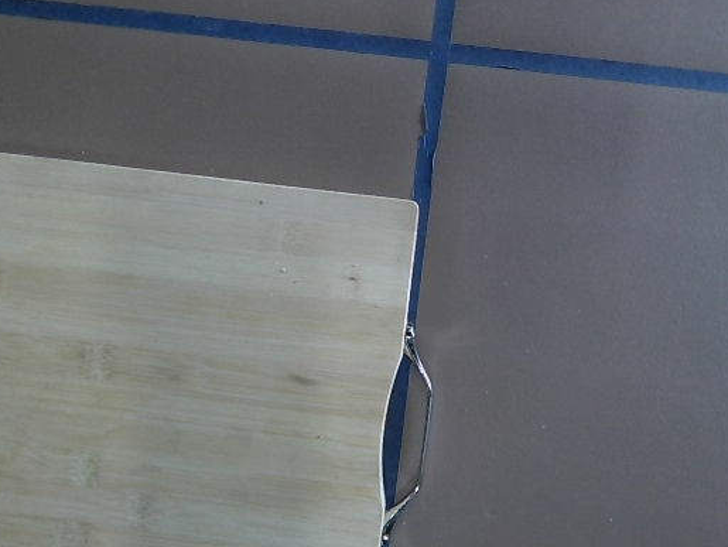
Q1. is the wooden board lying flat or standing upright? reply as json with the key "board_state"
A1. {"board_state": "lying flat"}

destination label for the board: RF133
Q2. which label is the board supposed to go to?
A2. RF133

Q3. i need the depth for the metal handle at [429, 417]
(in inches)
A3. Approx. 13.9 inches

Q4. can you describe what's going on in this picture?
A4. a pale wooden board with a shiny metal handle on its edge is lying on a plain greyish-brown surface. strips of blue tape cross each other on the surface, and one of them runs along beside and partly under the board's edge.

Q5. How far back from the lens is the spot at [529, 328], in inches?
A5. Approx. 13.7 inches

Q6. the depth at the spot at [379, 47], in inches?
A6. Approx. 13.8 inches

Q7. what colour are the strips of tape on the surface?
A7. blue

